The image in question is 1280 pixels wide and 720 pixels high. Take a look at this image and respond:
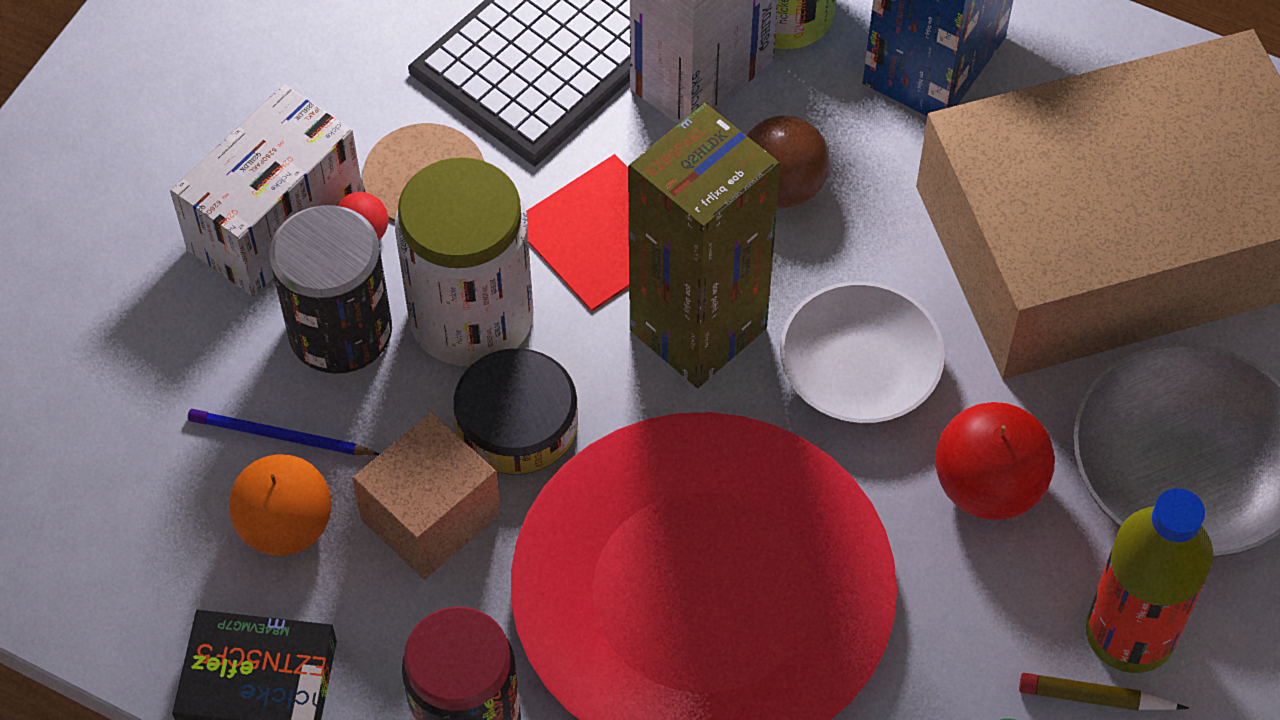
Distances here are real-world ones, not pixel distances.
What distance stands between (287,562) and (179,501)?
0.090 metres

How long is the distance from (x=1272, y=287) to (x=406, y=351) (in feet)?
2.013

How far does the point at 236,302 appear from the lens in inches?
70.61

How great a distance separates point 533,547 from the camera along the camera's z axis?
5.496ft

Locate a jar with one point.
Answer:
(464, 260)

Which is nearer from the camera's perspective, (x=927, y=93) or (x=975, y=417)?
(x=975, y=417)

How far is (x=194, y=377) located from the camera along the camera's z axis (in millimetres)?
1762

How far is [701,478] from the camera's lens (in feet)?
5.619

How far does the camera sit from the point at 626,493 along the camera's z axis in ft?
5.595

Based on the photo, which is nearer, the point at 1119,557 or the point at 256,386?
the point at 1119,557

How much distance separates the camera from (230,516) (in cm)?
166.5

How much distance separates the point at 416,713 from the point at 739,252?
1.207 feet

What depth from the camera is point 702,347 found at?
1711mm

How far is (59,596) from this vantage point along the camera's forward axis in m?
1.676

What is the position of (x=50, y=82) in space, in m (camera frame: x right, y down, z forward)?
(-0.446, -0.210, 1.893)

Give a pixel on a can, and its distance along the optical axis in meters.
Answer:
(331,288), 1.670 meters

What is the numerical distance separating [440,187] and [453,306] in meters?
0.082

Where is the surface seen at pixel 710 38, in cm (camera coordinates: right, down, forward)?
(5.0, -23.0, 179.0)
